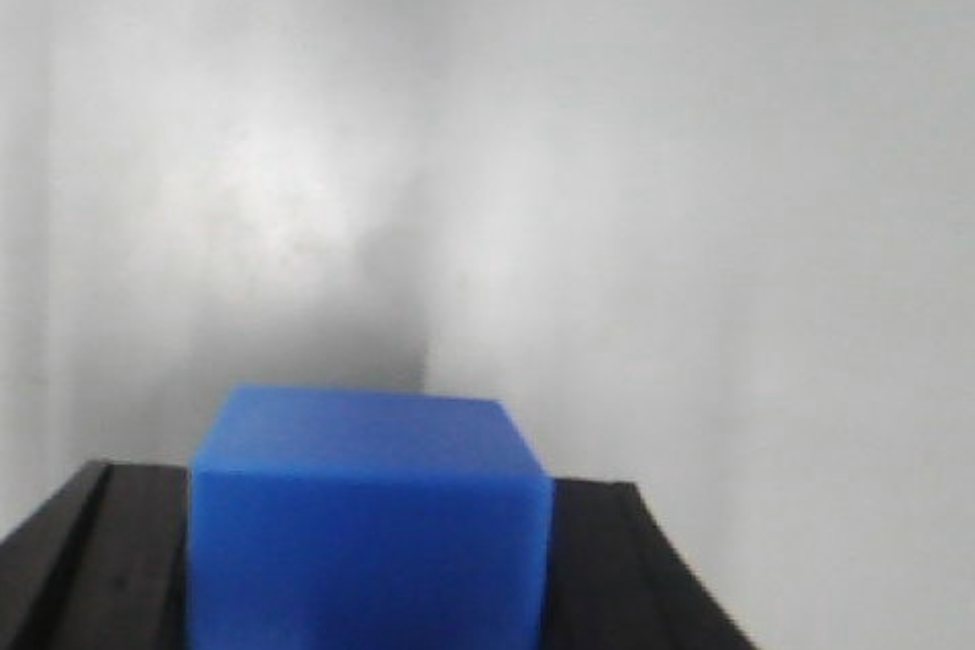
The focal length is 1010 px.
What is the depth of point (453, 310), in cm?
18.8
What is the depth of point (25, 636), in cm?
8.1
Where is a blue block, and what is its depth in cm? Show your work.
Pixel: (370, 526)
Endpoints: (191, 588), (539, 608)
Size in the image = √((539 − 191)² + (608 − 588)²) = 349 px
Actual size ≈ 3.4 cm
Depth = focal length × actual size / size in the image = 1010 × 3.4 / 349 = 9.8 cm
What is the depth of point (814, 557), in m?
0.196
